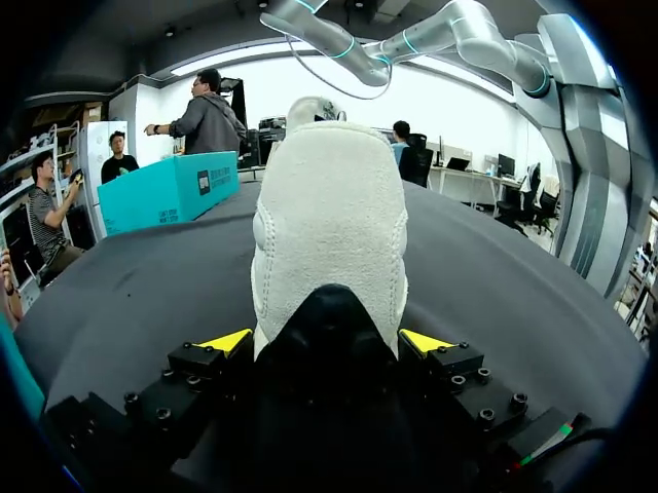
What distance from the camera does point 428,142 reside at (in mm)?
2772

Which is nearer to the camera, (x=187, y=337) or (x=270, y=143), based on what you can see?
(x=187, y=337)

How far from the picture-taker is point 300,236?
6.8 cm

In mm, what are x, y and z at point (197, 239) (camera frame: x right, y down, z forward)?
(-200, -18, 293)

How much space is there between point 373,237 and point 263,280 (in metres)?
0.04

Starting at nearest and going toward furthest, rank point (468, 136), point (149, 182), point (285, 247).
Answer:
point (285, 247)
point (149, 182)
point (468, 136)

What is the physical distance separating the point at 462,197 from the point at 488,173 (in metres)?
0.76

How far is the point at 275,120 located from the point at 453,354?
2.92 meters

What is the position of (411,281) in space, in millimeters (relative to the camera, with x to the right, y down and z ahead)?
(78, 28, 190)

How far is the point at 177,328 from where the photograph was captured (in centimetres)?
13.2

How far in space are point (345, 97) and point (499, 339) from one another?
333.1 cm

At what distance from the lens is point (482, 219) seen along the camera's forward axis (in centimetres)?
37.4

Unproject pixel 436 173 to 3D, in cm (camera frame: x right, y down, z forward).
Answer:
(165.2, -119.3, 284.9)

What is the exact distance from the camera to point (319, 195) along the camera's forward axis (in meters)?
0.07

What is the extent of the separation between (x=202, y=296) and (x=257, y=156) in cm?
270.3

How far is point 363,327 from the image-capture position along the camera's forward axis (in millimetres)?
68

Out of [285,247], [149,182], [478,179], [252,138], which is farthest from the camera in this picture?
[478,179]

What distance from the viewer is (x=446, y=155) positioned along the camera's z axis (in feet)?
9.62

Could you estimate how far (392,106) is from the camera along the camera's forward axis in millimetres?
2625

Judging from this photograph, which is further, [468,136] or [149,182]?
[468,136]

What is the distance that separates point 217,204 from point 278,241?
519 mm

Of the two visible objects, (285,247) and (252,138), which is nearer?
(285,247)

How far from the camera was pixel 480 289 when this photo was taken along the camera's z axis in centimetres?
17.0
